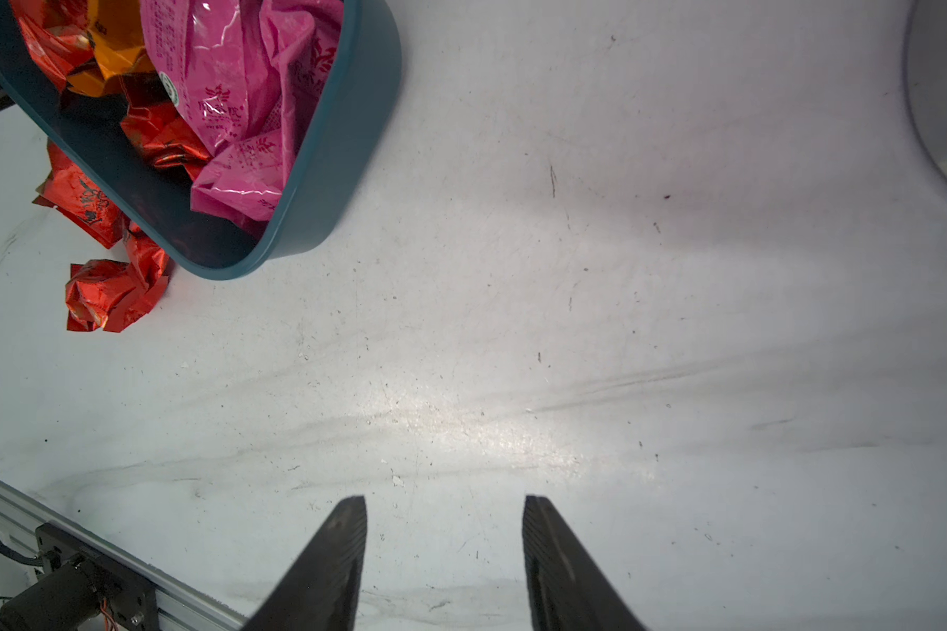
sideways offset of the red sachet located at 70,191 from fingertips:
Left by 263 mm.
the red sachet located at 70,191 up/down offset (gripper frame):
Up by 51 mm.
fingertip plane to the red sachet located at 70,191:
189 mm.
